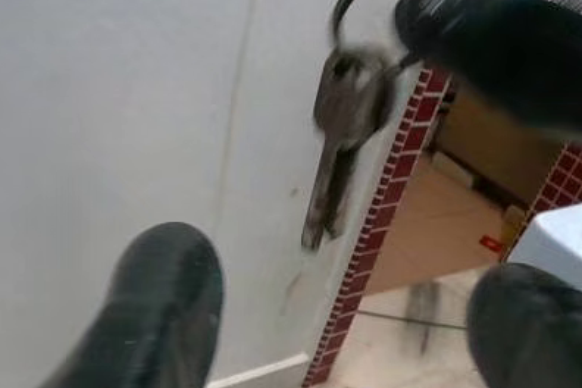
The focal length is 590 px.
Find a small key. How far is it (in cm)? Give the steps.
Pixel: (354, 90)
Endpoints: (327, 232), (364, 47)
Span in the image = √((364 - 327)² + (232 - 47)²) = 189 px
Real span ≈ 4.5 cm
Distance from the camera = focal length · real span / span in the image = 590 · 4.5 / 189 = 14.0 cm
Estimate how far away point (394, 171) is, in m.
0.96
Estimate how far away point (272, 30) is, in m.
0.71
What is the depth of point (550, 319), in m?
0.08
